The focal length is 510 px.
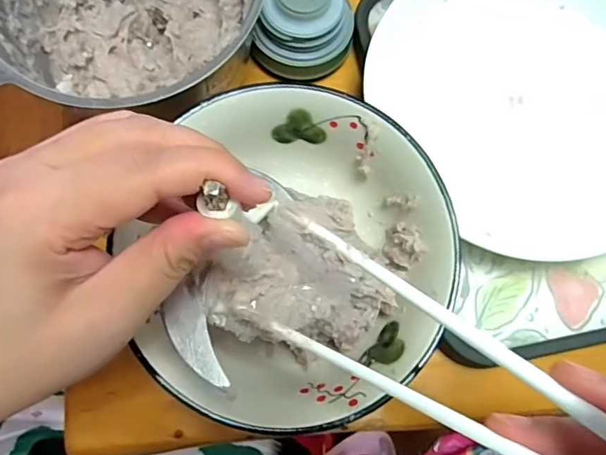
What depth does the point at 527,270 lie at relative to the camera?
34.5 cm

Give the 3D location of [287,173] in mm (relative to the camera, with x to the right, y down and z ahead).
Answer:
(-11, -37, 347)

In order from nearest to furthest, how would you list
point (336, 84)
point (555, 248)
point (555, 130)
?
point (555, 248) → point (555, 130) → point (336, 84)

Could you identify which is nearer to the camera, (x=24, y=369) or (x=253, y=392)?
(x=24, y=369)

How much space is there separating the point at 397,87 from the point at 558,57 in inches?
4.95

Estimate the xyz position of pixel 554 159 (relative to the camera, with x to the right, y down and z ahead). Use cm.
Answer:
(17.1, -4.7, 35.1)

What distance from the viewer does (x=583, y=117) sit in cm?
35.5

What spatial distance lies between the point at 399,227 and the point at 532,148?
12.1cm

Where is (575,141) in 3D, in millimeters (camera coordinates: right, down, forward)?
(185, -59, 351)

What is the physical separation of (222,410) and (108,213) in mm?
142

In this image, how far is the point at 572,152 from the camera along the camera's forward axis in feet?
1.149

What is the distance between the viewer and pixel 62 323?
173 mm

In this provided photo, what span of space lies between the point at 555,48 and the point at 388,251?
0.202m

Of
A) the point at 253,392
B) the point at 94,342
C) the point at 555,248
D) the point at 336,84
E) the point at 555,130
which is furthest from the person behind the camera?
the point at 336,84

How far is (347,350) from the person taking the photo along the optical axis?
0.997ft

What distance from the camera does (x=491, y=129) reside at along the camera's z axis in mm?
356

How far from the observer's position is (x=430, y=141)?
0.346 meters

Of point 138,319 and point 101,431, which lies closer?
point 138,319

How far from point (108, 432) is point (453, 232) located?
0.250 m

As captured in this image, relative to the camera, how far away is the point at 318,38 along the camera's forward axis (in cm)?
35.5

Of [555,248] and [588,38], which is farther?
[588,38]

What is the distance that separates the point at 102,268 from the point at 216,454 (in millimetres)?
287

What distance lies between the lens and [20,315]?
0.551 ft
